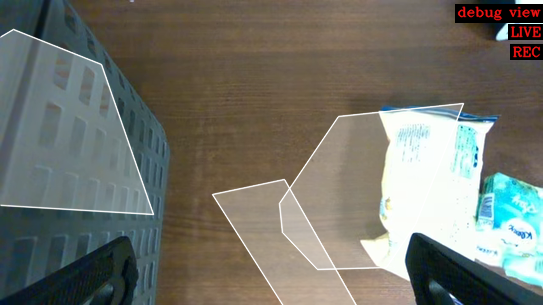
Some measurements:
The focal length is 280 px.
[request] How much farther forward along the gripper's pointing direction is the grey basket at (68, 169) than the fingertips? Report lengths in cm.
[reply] 6.6
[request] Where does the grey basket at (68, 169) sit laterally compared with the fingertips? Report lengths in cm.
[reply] 11.7 to the left
